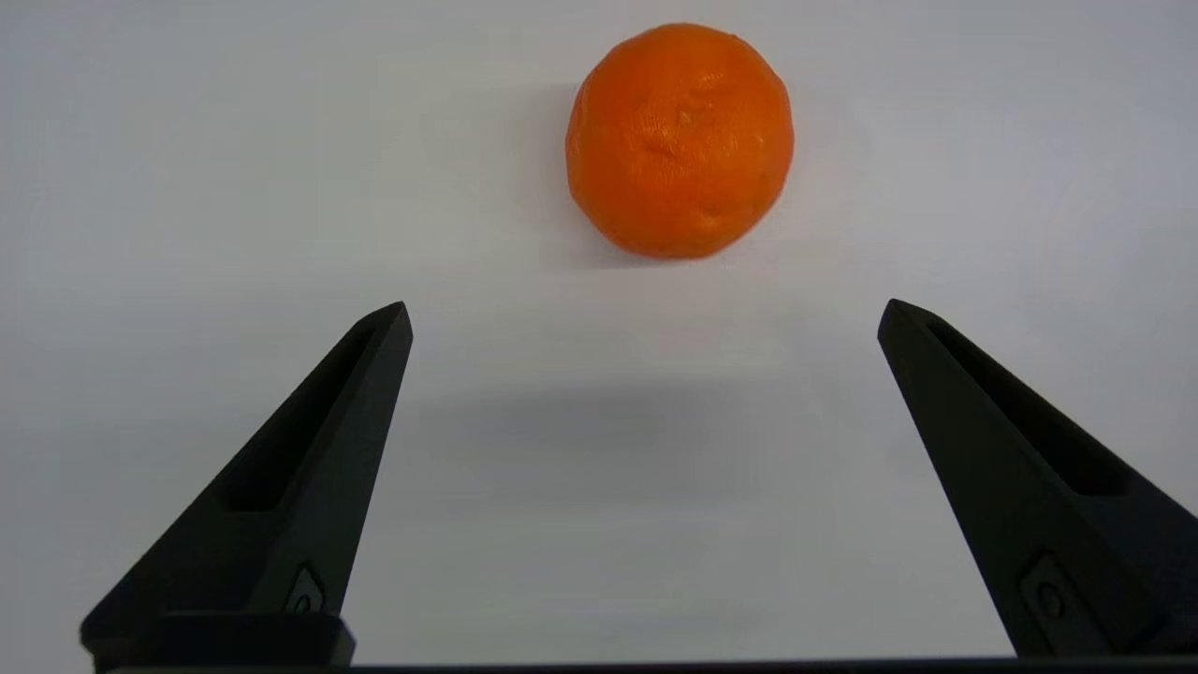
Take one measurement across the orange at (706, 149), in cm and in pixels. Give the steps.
Actual size ≈ 7.0 cm
Endpoints: (570, 115), (787, 169)
Size in pixels = sqrt((787 - 570)^2 + (169 - 115)^2) = 224 px
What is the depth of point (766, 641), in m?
0.272
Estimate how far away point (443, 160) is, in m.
0.244
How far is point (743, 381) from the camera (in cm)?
25.7
